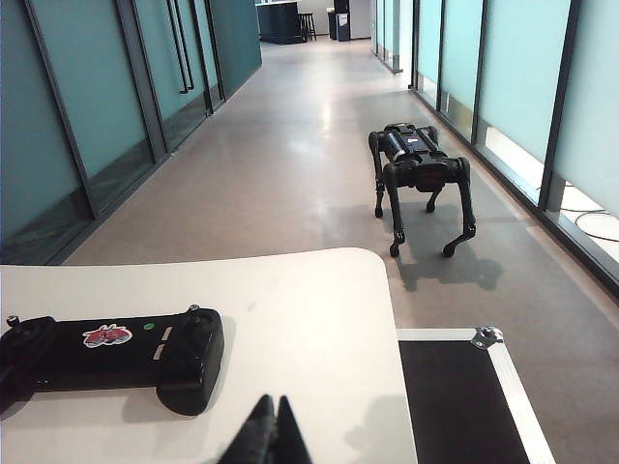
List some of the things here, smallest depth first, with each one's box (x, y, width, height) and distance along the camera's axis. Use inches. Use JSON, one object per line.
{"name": "black handheld controller", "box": [0, 304, 224, 112], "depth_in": 15.1}
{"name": "black case with silver trim", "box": [398, 326, 157, 138], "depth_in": 22.3}
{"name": "black quadruped robot dog", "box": [368, 123, 108, 134], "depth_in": 67.8}
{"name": "black trash bin", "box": [336, 13, 14, 29], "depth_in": 277.2}
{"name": "black trash bin", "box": [327, 8, 11, 33], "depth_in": 281.0}
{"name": "dark reception counter", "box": [255, 0, 49, 44], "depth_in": 281.1}
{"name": "black bar stool", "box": [298, 13, 18, 28], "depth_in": 282.0}

